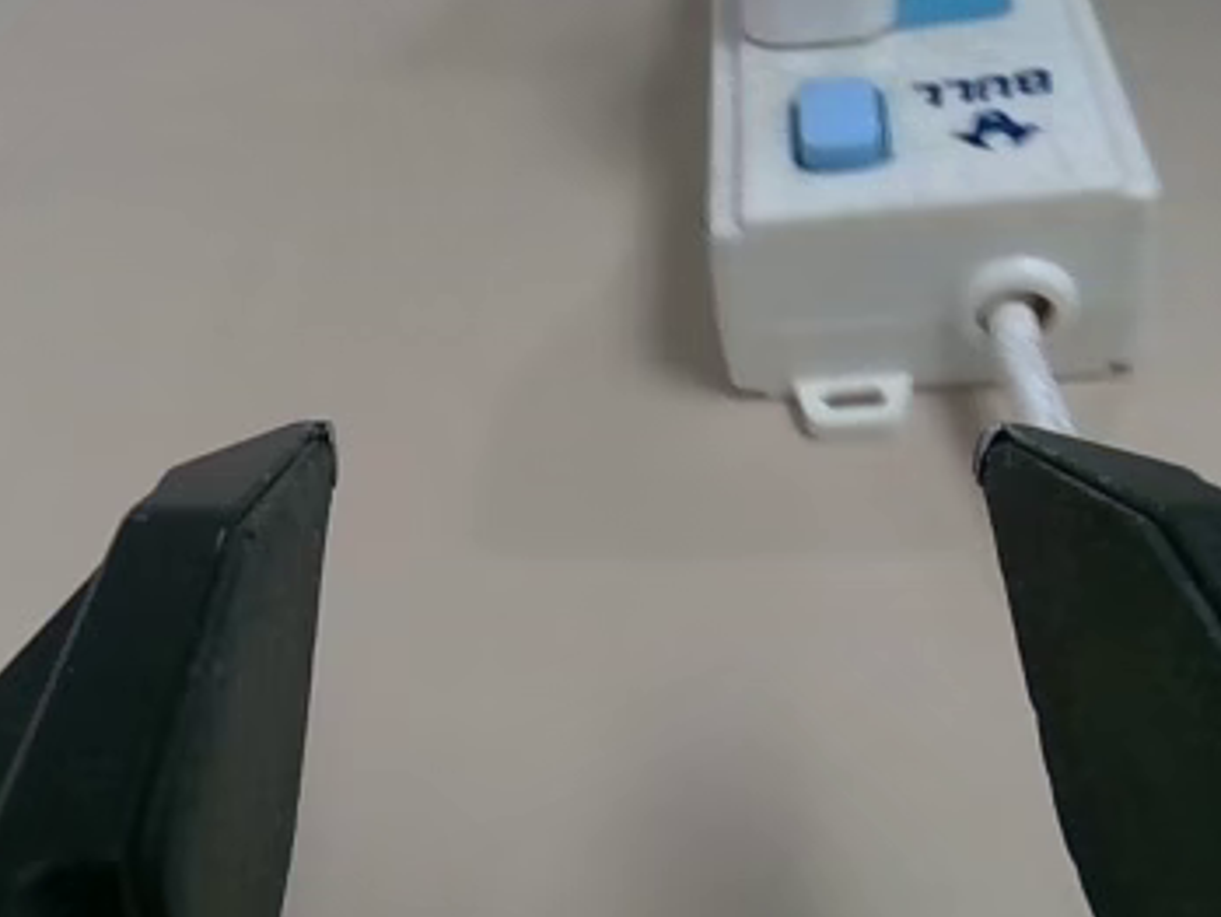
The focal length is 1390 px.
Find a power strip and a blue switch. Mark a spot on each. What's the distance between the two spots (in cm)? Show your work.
Power strip: pixel (921, 173), depth ~ 18.5 cm
Blue switch: pixel (844, 131), depth ~ 18.8 cm
Gap across the image ~ 1.1 cm
Depth gap = 18.8 - 18.5 = 0.3 cm
Straight-line distance = sqrt(gap across the image**2 + depth gap**2) = sqrt(1.1**2 + 0.3**2) = 1.1 cm
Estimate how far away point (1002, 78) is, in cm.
19.6
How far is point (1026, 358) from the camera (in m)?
0.184
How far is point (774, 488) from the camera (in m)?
0.200
